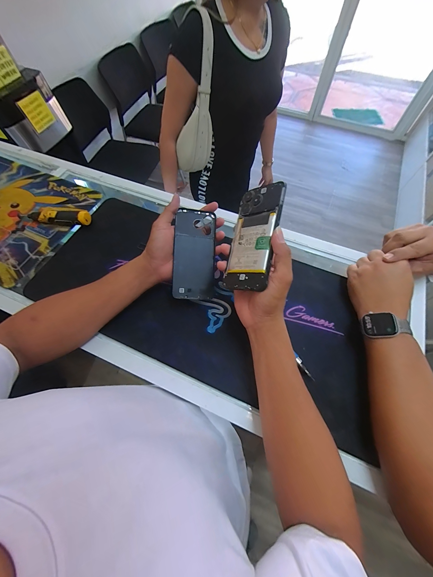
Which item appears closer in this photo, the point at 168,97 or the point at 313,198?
the point at 168,97

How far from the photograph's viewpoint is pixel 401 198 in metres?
1.83

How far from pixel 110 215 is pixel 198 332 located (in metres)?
0.35

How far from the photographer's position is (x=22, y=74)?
75.2 centimetres

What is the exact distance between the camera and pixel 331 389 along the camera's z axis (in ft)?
1.18

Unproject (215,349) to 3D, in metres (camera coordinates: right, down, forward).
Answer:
(-0.002, 0.107, 0.395)

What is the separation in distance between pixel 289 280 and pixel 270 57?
2.462ft

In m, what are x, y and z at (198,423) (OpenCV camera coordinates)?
(-0.026, 0.194, 0.325)

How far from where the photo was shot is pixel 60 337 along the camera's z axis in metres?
0.35

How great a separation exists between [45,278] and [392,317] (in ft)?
2.05

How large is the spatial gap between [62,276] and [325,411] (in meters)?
0.55

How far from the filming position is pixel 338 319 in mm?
418

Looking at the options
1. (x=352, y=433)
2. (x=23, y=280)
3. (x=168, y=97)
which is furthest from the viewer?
(x=168, y=97)

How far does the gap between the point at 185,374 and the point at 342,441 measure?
256 mm

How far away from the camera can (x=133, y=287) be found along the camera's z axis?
38.8 centimetres

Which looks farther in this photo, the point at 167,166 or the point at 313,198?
the point at 313,198

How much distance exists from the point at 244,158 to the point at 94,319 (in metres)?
0.82

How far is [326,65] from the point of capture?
2.01 m

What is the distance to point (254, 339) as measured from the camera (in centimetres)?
32.1

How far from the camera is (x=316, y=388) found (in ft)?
1.18

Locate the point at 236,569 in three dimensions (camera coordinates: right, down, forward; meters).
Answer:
(0.015, 0.211, 0.170)

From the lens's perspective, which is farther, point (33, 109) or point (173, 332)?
point (33, 109)

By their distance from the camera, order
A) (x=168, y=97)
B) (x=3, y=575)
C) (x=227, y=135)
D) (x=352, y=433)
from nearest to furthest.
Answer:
(x=3, y=575), (x=352, y=433), (x=168, y=97), (x=227, y=135)
